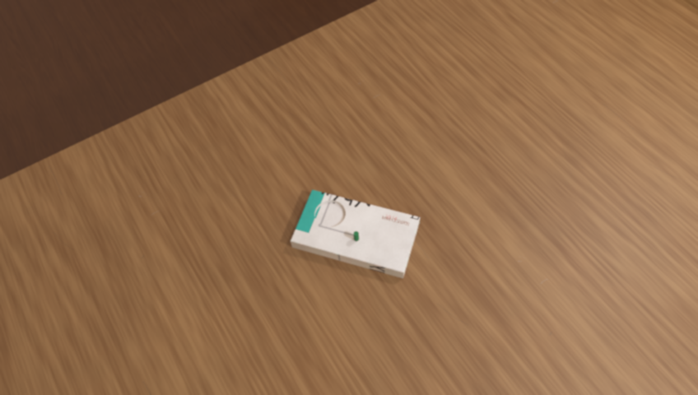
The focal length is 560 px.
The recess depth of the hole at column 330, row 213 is 0.3 cm.
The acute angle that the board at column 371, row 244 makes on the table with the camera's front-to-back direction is 68°.
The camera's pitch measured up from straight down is 31°.
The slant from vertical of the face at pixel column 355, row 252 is 90°.
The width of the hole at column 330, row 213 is 2.5 cm.
